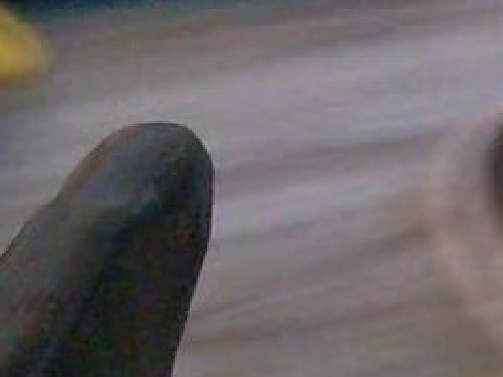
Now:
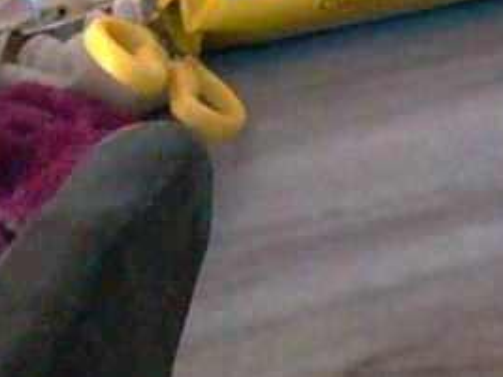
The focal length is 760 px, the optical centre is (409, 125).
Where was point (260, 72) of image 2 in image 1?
[62, 14]
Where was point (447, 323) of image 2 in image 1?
[254, 283]
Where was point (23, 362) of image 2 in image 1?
on the gripper
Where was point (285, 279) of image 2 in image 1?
hidden
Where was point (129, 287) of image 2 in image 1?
on the gripper
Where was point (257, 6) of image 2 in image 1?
out of view
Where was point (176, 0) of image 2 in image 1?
out of view
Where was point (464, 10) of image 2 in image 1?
out of view
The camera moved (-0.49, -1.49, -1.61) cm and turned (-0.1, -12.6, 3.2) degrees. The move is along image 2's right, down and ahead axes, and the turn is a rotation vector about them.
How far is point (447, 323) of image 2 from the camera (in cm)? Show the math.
Same point in image 1: (254, 283)
Lens distortion: small
Without the rotation = (254, 283) rotated by (0.1, 12.6, -3.2) degrees = (432, 282)
Parallax in y = 282 - 323 = -41 px
Pixels from centre = 282 - 125 = 157 px
Depth = (focal length * move down - pixels from centre * move ahead) / parallax = (760 * (-1.49) - 157 * (-1.61)) / (-41) = (-1132.4 - (-252.77)) / (-41) = -879.63 / (-41) = 21.5 cm
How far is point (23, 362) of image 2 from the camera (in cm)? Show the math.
Same point in image 1: it moves with the camera, so can't triangulate
Depth by eye: about 5.7 cm
